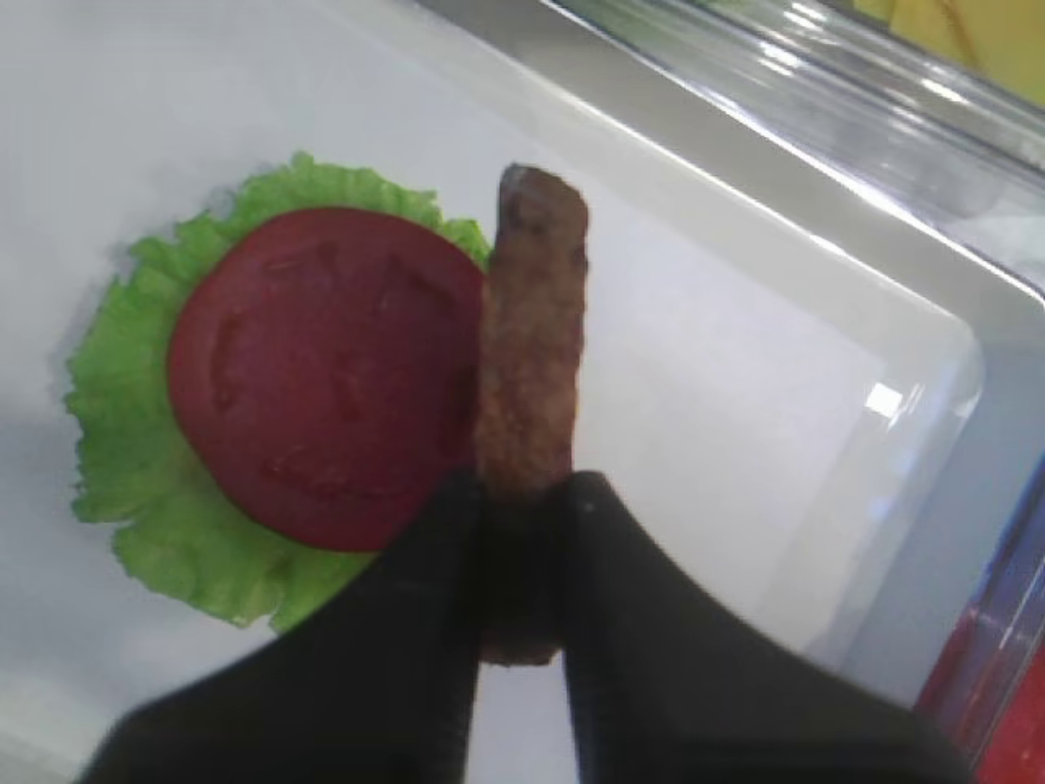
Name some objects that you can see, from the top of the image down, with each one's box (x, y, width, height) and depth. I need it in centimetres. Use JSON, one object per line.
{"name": "white tray", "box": [0, 0, 1045, 782], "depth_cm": 24.7}
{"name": "green lettuce leaf", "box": [65, 154, 425, 476], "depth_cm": 20.4}
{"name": "red tomato slice", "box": [168, 207, 314, 343], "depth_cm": 19.8}

